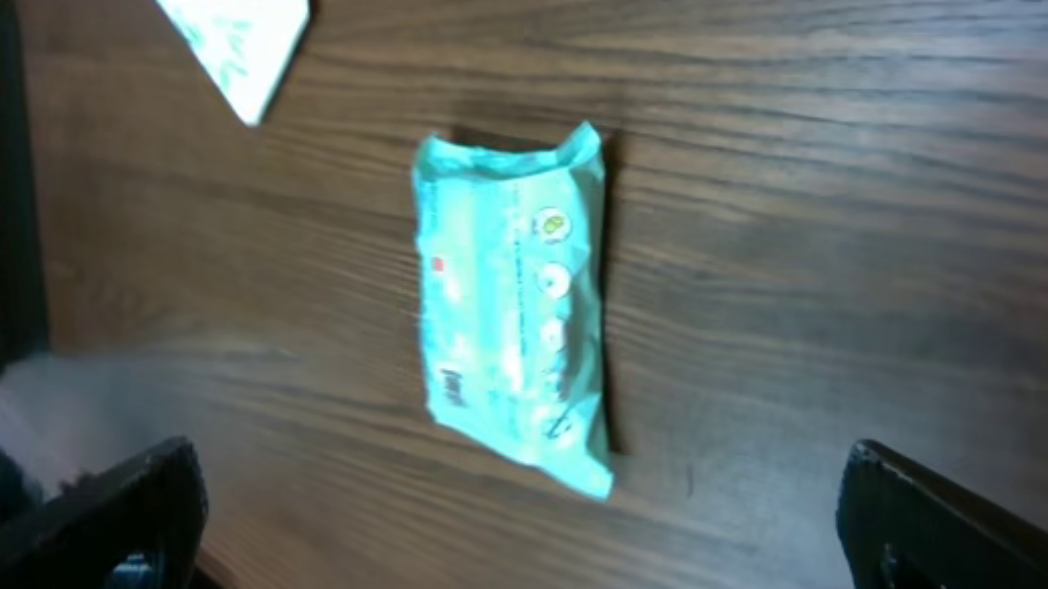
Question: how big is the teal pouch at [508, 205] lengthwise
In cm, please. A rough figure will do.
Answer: 11

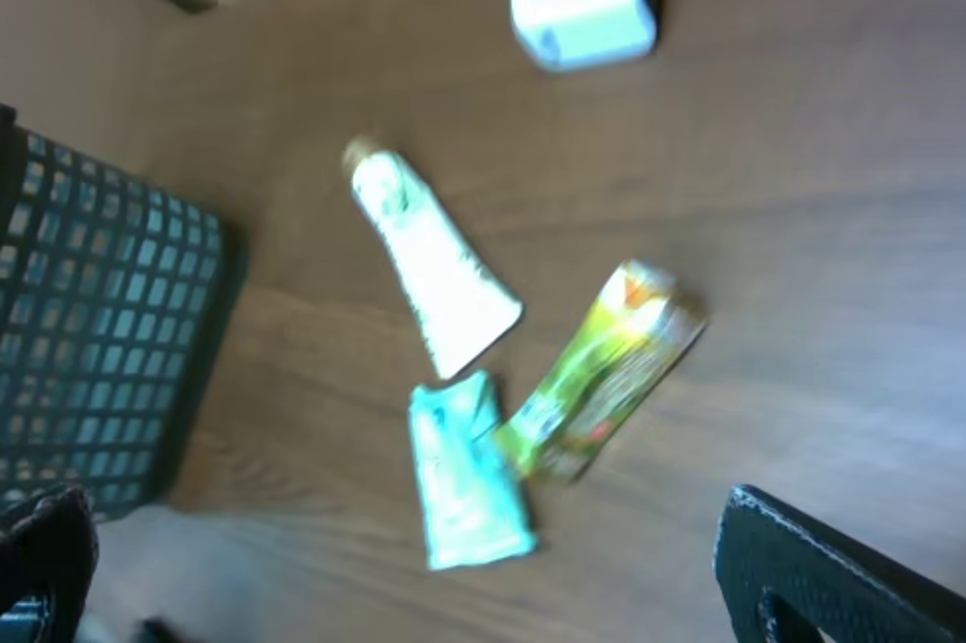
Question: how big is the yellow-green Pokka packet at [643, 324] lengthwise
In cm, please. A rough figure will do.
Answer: 14

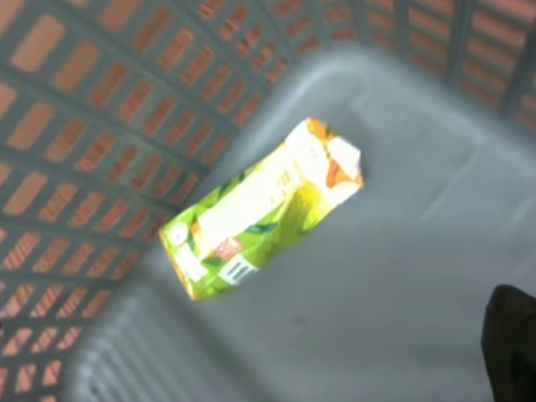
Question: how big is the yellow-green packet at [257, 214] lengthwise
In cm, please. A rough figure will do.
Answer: 14

